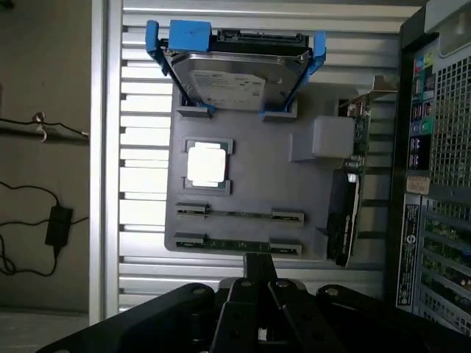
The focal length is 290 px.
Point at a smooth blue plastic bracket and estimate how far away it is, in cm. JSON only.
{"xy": [190, 33], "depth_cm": 18.5}
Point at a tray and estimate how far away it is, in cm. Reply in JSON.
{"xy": [250, 184], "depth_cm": 34.0}
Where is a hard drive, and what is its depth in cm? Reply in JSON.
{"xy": [235, 77], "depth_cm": 22.4}
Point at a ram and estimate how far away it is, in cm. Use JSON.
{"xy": [239, 215], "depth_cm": 34.0}
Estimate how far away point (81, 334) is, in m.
0.08
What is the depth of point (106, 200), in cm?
36.0
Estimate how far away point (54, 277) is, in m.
1.25
